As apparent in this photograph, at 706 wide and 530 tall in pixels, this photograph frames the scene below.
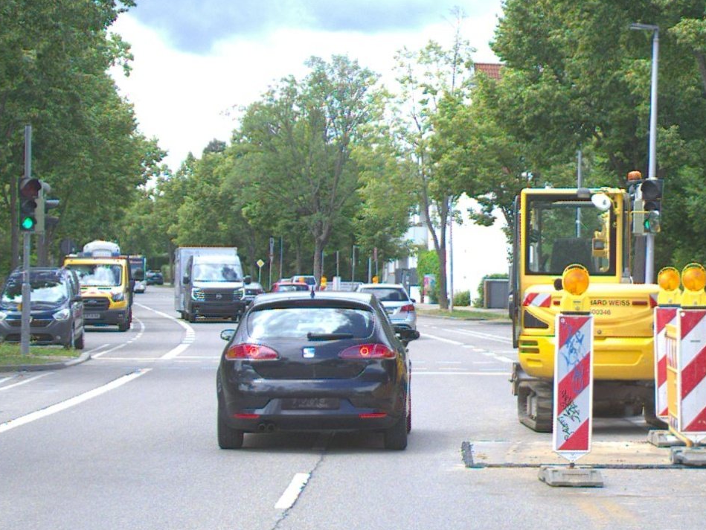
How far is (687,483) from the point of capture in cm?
1973

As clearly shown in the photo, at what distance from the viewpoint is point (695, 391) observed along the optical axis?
23.1 meters

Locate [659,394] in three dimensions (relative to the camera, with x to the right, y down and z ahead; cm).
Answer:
(321, 134, 2663)

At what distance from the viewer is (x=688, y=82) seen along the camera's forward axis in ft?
173

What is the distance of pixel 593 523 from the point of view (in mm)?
16410

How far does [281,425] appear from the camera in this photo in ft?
73.2

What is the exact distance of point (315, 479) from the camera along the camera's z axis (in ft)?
65.5

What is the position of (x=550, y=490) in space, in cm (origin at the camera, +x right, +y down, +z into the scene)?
(147, 167, 1897)

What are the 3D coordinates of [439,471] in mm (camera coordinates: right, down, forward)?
(701, 1672, 20720)

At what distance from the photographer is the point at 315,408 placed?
22113 mm

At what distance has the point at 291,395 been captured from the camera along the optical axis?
72.5 ft

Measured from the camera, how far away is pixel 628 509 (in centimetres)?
1740

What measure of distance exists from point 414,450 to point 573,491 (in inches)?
157
